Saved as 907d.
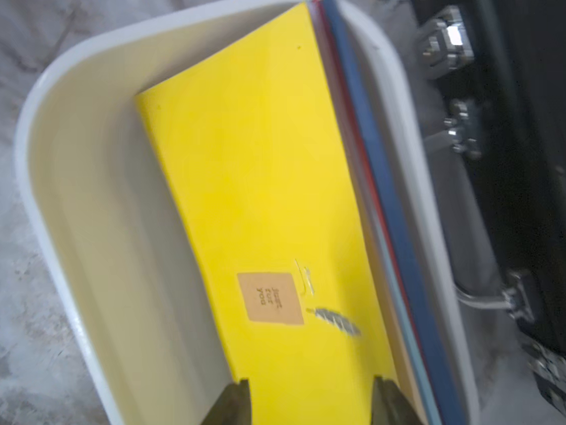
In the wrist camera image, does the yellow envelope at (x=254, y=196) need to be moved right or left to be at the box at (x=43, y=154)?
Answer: Left.
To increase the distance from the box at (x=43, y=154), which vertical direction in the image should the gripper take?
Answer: Down.
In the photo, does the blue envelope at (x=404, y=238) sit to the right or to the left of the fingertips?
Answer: Right.
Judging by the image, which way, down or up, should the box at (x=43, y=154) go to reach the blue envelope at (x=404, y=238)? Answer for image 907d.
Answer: Down.
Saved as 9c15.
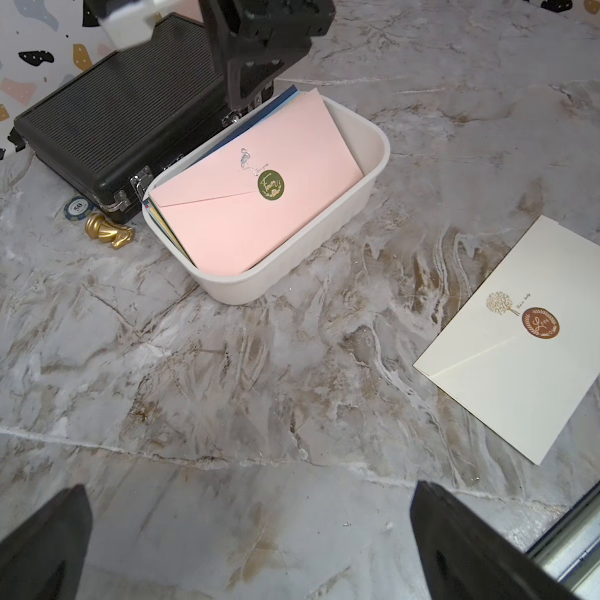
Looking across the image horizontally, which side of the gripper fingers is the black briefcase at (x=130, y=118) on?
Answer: Left.
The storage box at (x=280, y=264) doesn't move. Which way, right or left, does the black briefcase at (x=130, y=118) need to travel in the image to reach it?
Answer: Right.
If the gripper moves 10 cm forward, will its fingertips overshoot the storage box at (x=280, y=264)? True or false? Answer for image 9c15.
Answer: False.
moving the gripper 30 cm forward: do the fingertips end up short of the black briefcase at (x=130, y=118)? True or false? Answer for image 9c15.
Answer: True.
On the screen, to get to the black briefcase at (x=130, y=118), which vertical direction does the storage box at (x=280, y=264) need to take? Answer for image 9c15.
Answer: Up.
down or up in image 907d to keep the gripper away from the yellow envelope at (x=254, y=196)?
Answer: Down.
